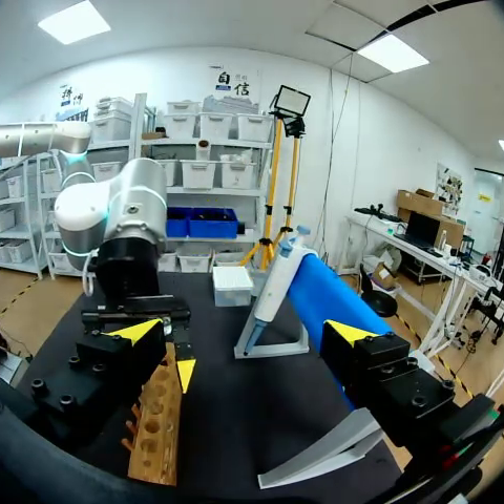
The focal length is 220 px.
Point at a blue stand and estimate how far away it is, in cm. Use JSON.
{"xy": [335, 309], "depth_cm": 19.5}
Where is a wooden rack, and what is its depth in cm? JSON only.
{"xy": [155, 420], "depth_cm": 19.5}
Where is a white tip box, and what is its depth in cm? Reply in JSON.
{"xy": [231, 282], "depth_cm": 60.6}
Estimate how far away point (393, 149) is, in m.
2.448
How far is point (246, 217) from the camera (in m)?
2.459
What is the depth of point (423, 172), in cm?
263.7
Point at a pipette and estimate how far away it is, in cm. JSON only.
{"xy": [273, 289], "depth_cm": 29.0}
